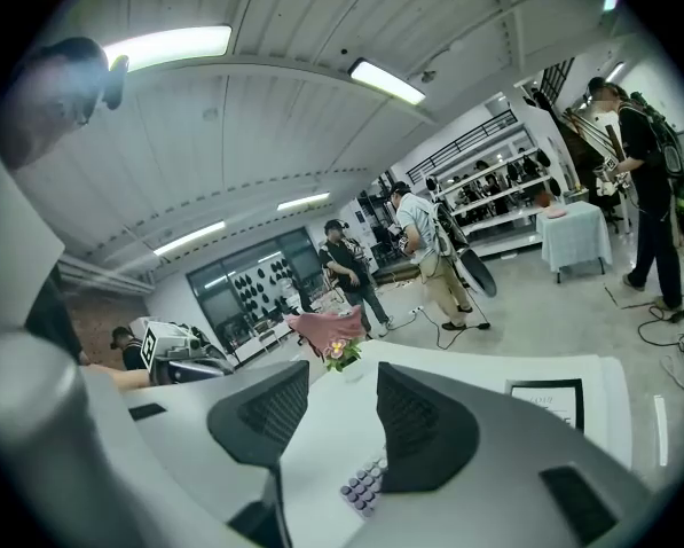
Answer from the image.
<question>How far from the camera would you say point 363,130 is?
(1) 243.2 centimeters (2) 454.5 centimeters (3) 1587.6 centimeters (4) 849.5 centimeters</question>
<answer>1</answer>
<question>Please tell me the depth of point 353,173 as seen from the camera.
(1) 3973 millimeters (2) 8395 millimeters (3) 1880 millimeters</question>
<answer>1</answer>
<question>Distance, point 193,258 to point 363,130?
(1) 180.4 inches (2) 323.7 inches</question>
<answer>1</answer>
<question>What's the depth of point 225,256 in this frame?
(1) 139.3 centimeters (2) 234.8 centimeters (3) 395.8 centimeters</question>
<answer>3</answer>
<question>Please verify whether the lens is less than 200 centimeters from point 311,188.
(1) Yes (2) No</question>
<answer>2</answer>
